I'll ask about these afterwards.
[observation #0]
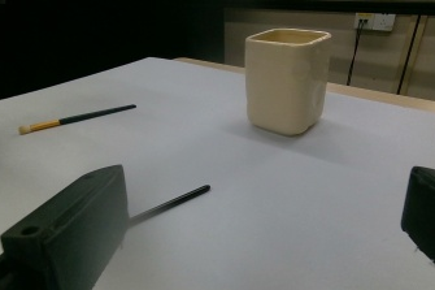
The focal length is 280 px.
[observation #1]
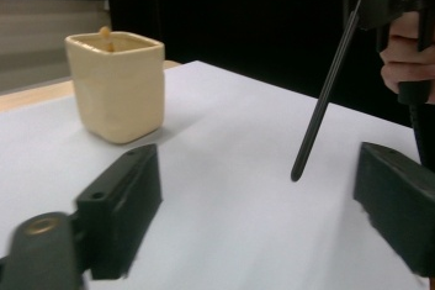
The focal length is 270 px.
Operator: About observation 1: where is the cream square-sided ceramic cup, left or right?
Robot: left
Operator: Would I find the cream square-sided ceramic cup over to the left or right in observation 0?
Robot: right
